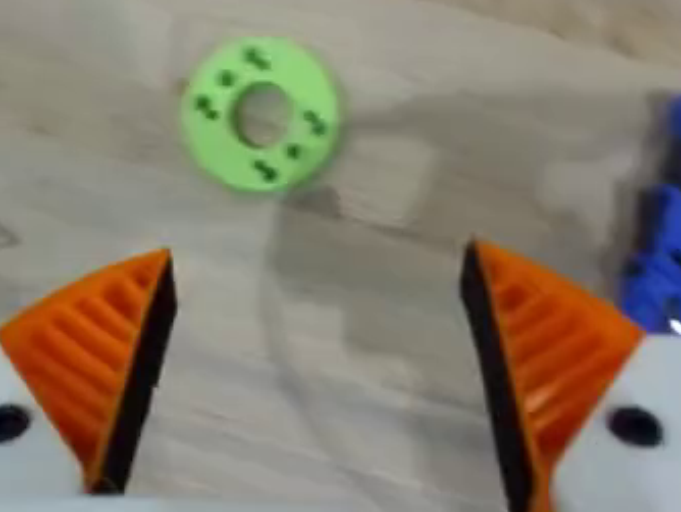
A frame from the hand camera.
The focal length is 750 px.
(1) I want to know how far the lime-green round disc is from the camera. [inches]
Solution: Approximately 16.9 inches.
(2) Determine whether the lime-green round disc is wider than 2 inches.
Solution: yep
